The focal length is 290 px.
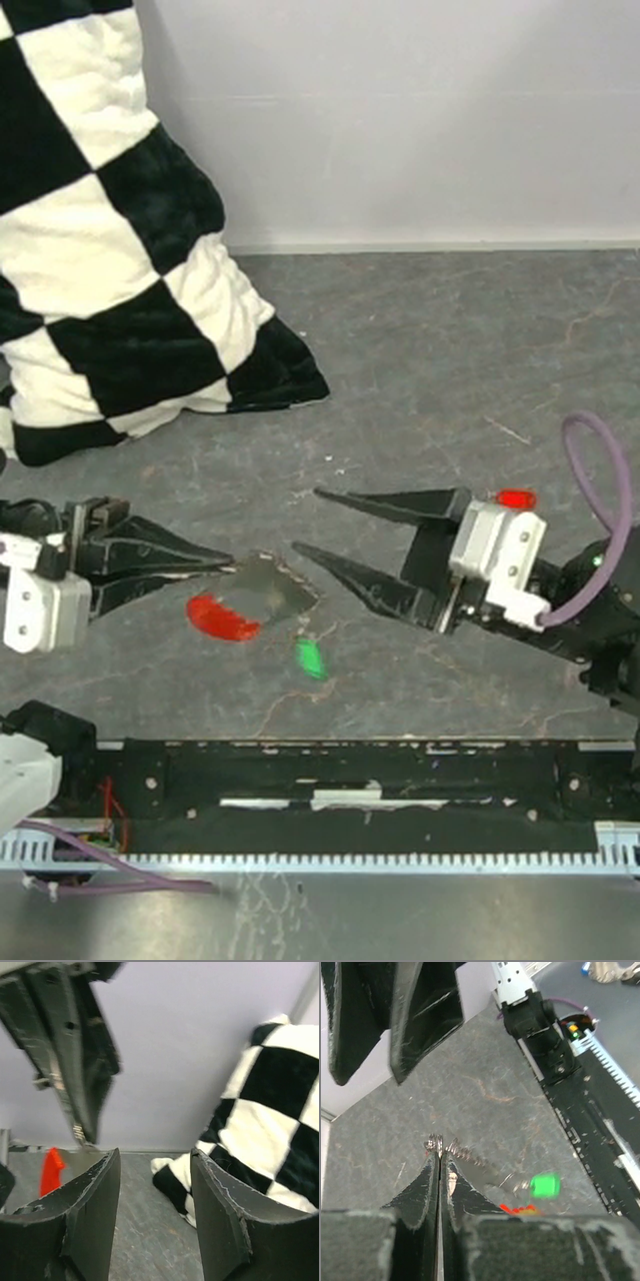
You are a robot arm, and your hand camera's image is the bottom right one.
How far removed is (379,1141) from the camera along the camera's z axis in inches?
31.28

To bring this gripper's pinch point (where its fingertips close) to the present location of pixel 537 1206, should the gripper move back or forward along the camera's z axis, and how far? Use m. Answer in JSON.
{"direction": "forward", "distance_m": 0.345}

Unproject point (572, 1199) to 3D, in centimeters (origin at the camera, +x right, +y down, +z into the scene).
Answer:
(14.3, 12.4, 47.4)

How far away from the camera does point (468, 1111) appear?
674mm

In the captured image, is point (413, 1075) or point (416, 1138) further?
point (413, 1075)

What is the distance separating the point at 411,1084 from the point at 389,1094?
0.094m

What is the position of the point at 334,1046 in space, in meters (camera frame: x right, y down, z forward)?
(-0.086, -0.044, 0.159)

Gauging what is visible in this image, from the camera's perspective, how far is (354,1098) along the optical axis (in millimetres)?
997

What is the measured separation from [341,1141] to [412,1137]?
32.5cm

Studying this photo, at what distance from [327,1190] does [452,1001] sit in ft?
2.665

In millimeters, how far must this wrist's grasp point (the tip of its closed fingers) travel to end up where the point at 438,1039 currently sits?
88

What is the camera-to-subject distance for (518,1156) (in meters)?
0.555

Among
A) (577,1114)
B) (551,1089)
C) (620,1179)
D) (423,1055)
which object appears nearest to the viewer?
(423,1055)

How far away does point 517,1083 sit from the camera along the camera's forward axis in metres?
0.638

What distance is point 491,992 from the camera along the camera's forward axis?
0.834m

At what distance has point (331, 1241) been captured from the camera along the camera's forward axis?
0.098ft

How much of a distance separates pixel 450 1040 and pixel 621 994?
43.3 cm

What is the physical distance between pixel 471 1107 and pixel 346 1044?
50.9 centimetres

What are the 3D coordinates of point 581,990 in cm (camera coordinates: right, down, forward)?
(22.1, -29.2, 66.9)

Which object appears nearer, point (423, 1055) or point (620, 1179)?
point (423, 1055)

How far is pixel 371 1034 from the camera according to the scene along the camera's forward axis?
0.647 ft

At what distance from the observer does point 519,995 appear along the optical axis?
0.511m

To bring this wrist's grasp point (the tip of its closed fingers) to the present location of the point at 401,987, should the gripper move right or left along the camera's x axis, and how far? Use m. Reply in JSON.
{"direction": "left", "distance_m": 0.023}

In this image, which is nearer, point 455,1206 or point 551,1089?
point 455,1206

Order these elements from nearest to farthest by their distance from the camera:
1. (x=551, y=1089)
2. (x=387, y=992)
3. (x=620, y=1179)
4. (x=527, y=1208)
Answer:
1. (x=387, y=992)
2. (x=620, y=1179)
3. (x=527, y=1208)
4. (x=551, y=1089)

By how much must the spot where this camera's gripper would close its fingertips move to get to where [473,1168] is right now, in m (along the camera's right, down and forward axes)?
(0.006, 0.077, 0.443)

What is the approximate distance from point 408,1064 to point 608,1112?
0.429m
